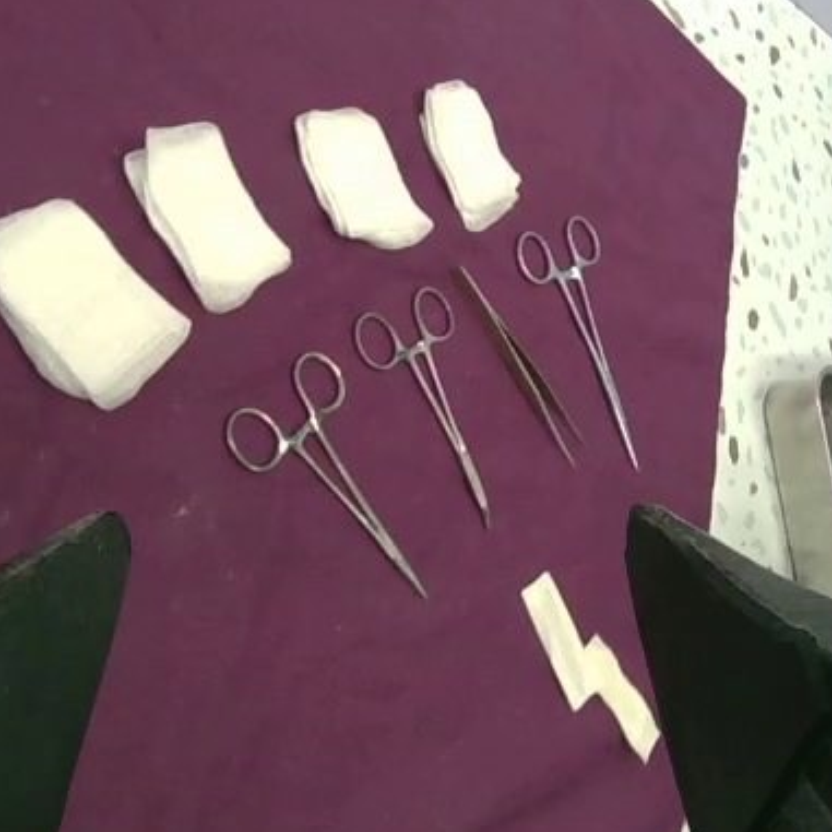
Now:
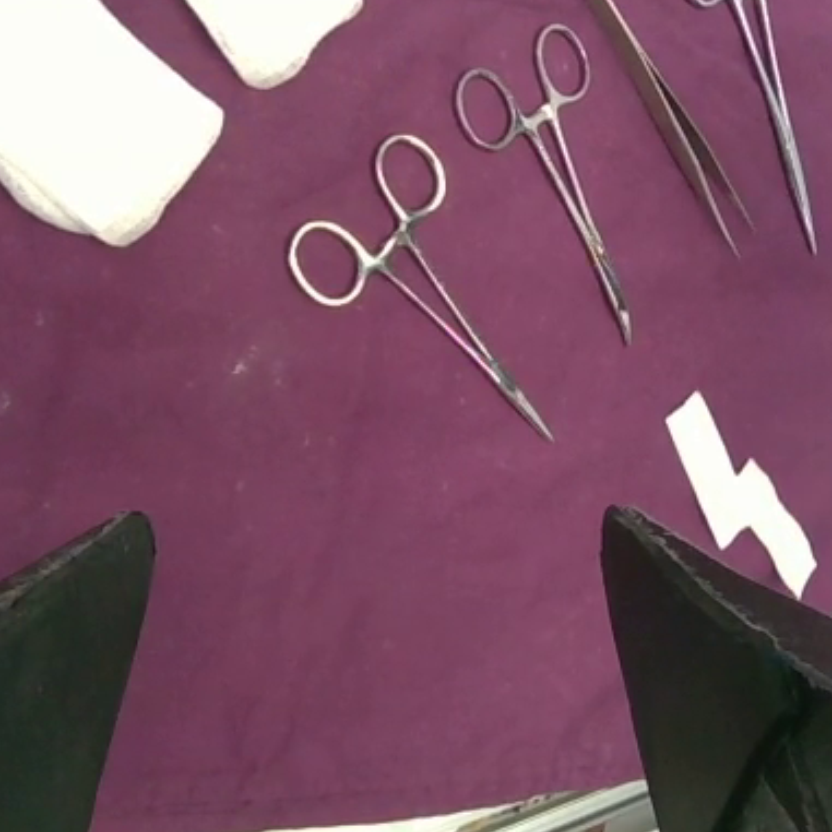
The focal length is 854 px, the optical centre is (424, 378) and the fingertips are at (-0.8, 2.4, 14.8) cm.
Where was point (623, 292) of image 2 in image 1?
[482, 483]
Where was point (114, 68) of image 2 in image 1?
[119, 289]
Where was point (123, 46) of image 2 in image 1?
[125, 276]
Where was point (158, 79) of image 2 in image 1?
[147, 299]
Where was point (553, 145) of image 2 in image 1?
[426, 370]
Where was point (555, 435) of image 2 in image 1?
[429, 595]
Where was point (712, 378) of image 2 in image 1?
[559, 563]
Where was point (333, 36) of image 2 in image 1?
[269, 282]
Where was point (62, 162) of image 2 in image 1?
[76, 345]
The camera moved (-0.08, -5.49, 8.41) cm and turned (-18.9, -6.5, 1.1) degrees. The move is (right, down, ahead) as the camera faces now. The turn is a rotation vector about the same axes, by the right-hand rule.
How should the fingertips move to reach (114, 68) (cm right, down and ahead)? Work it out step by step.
In image 1: (119, 289)
Lens distortion: small
Corrected for the turn = (119, 289) rotated by (18.9, 6.5, -1.1) degrees = (198, -3)
Disparity in x = 198 - 114 = 84 px
Pixels from centre = 198 - 424 = -226 px
Depth = (focal length * move right - pixels from centre * move ahead) / disparity = (854 * (-0.08) - (-226) * 8.41) / 84 = (-68.32 - (-1900.66)) / 84 = 1832.34 / 84 = 21.8 cm
Right of the camera = (x - centre x) * depth / focal length = (114 - 424) * 21.8 / 854 = -7.9 cm
Down from the camera = (y - centre y) * depth / focal length = (68 - 378) * 21.8 / 854 = -7.9 cm
From the fingertips = (right, down, depth) - fingertips = (-7.9, -7.9, 21.8) - (-0.8, 2.4, 14.8) = (-7.1, -10.3, 7.0) cm
Is that point where the fingertips would close? no
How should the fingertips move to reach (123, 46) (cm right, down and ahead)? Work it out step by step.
In image 1: (125, 276)
Lens distortion: small
Corrected for the turn = (125, 276) rotated by (18.9, 6.5, -1.1) degrees = (202, -19)
Disparity in x = 202 - 123 = 79 px
Pixels from centre = 202 - 424 = -222 px
Depth = (focal length * move right - pixels from centre * move ahead) / disparity = (854 * (-0.08) - (-222) * 8.41) / 79 = (-68.32 - (-1867.02)) / 79 = 1798.7 / 79 = 22.8 cm
Right of the camera = (x - centre x) * depth / focal length = (123 - 424) * 22.8 / 854 = -8.0 cm
Down from the camera = (y - centre y) * depth / focal length = (46 - 378) * 22.8 / 854 = -8.9 cm
From the fingertips = (right, down, depth) - fingertips = (-8.0, -8.9, 22.8) - (-0.8, 2.4, 14.8) = (-7.2, -11.3, 8.0) cm
Is that point where the fingertips would close? no
